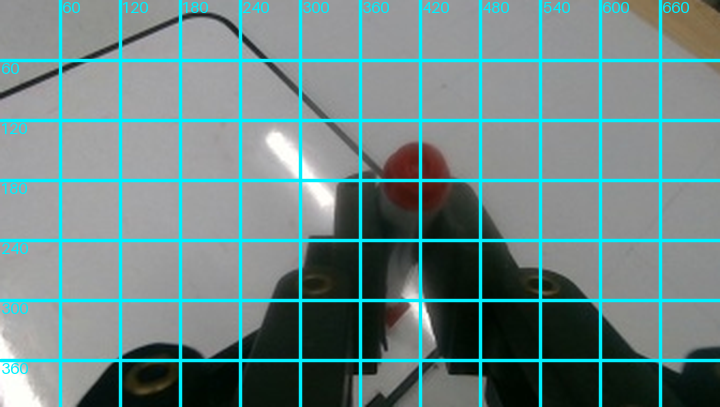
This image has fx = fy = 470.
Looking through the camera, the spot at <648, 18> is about 327 mm away.
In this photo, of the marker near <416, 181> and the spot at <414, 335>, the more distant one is the spot at <414, 335>.
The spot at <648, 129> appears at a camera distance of 253 mm.
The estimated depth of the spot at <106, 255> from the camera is 176 mm.
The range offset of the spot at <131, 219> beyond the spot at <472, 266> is 109 mm.
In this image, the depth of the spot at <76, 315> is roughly 165 mm.
